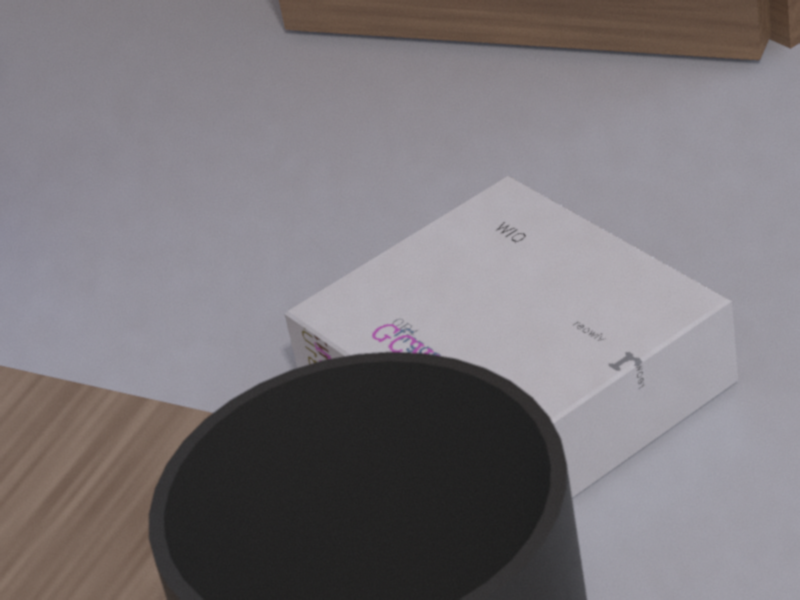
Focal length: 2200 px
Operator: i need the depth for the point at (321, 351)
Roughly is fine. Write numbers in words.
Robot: Fifty-six centimetres.
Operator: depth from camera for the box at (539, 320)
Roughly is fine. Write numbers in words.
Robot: Fifty-four centimetres.
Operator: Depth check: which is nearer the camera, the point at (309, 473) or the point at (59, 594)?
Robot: The point at (309, 473).
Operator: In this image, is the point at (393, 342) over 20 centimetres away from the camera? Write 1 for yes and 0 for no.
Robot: 1
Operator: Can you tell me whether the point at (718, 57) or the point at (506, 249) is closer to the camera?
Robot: The point at (506, 249).
